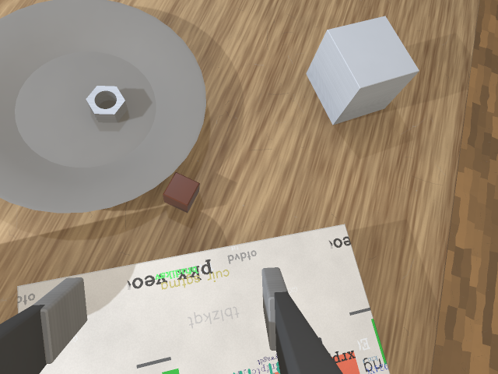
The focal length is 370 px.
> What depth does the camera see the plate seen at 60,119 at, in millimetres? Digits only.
293
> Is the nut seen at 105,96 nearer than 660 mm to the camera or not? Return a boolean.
true
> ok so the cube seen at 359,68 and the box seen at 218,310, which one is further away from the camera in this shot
cube
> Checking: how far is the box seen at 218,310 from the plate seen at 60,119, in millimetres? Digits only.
196
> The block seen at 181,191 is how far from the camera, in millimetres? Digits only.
272
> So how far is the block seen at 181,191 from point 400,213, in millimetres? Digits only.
186
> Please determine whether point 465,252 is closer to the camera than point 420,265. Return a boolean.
false
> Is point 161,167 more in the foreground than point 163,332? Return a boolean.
false
